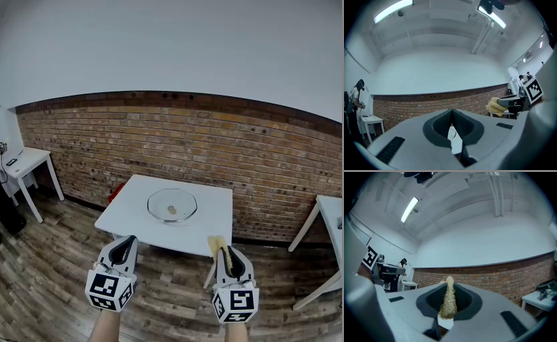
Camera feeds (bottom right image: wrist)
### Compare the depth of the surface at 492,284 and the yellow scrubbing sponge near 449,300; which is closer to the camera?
yellow scrubbing sponge near 449,300

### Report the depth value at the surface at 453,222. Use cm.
168.7

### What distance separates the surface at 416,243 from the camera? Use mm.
2597

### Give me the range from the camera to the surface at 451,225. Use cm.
177.1

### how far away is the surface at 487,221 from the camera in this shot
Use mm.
1030

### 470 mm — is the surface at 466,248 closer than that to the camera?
No

